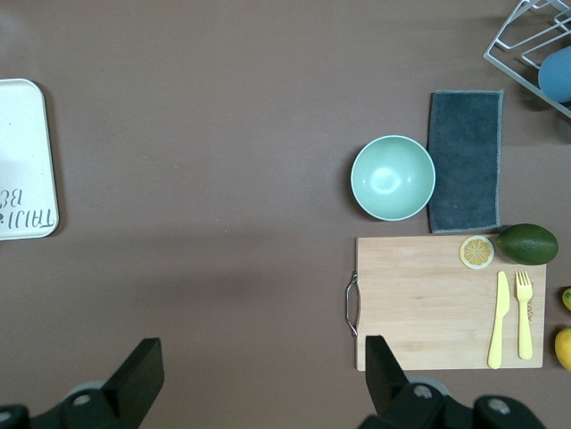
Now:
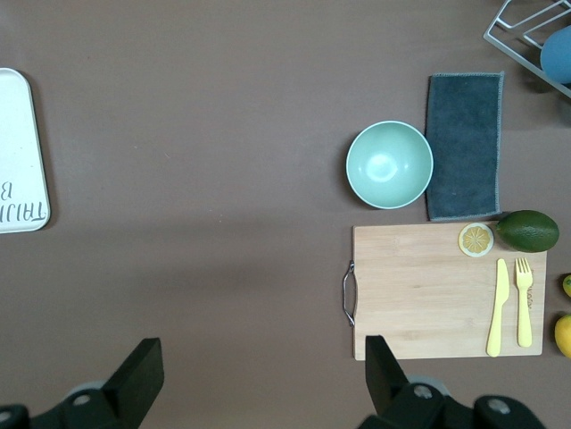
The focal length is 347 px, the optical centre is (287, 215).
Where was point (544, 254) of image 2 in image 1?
[544, 267]
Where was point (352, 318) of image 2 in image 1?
[355, 328]
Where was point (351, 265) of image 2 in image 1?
[355, 276]
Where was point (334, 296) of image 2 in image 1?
[337, 306]
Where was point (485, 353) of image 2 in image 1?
[486, 365]
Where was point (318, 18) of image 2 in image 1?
[324, 36]
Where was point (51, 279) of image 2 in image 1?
[57, 285]
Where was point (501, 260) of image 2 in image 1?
[502, 272]
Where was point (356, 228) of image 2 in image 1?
[359, 239]
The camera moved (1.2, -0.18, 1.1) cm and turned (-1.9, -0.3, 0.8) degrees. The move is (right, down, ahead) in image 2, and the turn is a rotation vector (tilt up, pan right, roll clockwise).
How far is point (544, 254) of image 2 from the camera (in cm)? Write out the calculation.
Same point in image 1: (544, 267)
Lens distortion: small
With the camera's turn undone = (544, 267) rotated by (1.9, 0.3, -0.8) degrees = (546, 252)
Shift in x = 546 − 544 = 2 px, too small to triangulate
Depth ≈ 58.3 cm
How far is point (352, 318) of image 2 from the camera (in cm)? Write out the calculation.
Same point in image 1: (355, 328)
Lens distortion: small
With the camera's turn undone = (355, 328) rotated by (1.9, 0.3, -0.8) degrees = (358, 315)
Shift in x = 358 − 352 = 6 px, too small to triangulate
Depth ≈ 59.7 cm
